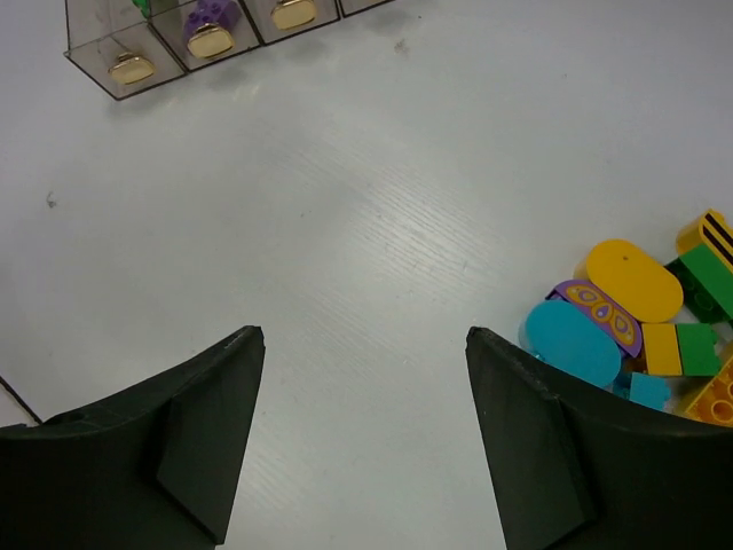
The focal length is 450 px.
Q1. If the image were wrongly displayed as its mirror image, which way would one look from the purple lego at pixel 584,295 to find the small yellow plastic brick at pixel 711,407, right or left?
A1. Left.

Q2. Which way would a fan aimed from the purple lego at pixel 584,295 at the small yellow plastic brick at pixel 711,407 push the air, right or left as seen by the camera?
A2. Right.

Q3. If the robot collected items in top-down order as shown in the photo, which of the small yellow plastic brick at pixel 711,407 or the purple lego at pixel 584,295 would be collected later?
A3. The small yellow plastic brick.

